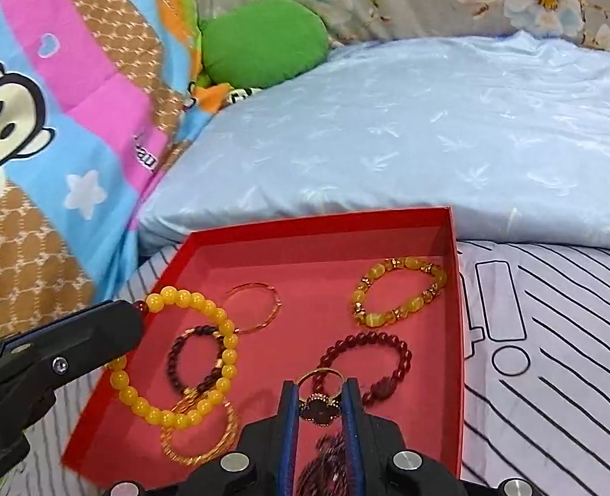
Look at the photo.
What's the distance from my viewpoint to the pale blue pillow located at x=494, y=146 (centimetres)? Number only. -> 34.4
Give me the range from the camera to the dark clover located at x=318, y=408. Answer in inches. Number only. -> 4.8
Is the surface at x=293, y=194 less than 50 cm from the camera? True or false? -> True.
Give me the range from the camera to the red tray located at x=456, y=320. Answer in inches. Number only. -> 7.5
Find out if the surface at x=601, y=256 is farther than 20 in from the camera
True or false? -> False.
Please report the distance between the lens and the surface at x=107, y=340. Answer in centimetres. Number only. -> 10.4
